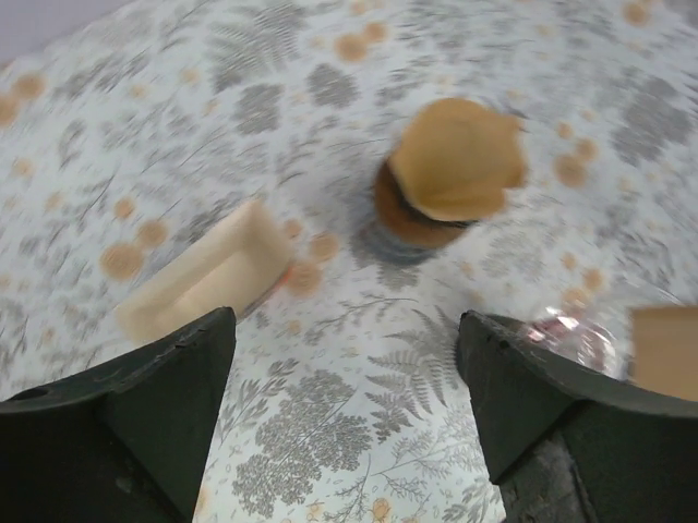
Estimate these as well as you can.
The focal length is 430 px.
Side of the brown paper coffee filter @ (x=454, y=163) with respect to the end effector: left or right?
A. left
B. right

B

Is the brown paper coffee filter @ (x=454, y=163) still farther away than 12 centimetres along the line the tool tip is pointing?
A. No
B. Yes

B

